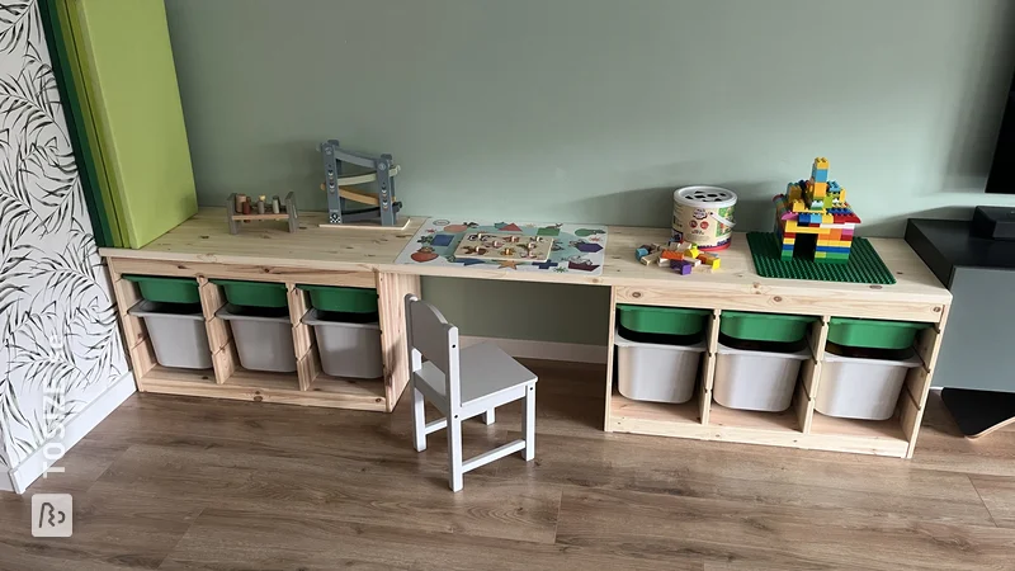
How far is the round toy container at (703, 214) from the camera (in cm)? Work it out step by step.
Opposite edges: (670, 224), (735, 224)
Actual size ≈ 19.3 cm
Size in the image = 735 − 670 = 65 px
Focal length ≈ 760 px
Depth = focal length × actual size ÷ size in the image = 760 × 19.3 ÷ 65 = 225.7 cm
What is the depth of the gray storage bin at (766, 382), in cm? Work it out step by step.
Opposite edges: (715, 355), (809, 355)
Actual size ≈ 28.4 cm
Size in the image = 809 − 715 = 94 px
Depth = focal length × actual size ÷ size in the image = 760 × 28.4 ÷ 94 = 229.6 cm
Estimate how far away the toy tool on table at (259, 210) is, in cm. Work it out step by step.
Opposite edges: (227, 213), (297, 212)
Actual size ≈ 23.3 cm
Size in the image = √((297 − 227)² + (213 − 212)²) = 70 px
Depth = focal length × actual size ÷ size in the image = 760 × 23.3 ÷ 70 = 253.0 cm
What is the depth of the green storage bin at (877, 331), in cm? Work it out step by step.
Opposite edges: (829, 321), (927, 327)
Actual size ≈ 27.9 cm
Size in the image = √((927 − 829)² + (327 − 321)²) = 98 px
Depth = focal length × actual size ÷ size in the image = 760 × 27.9 ÷ 98 = 216.4 cm
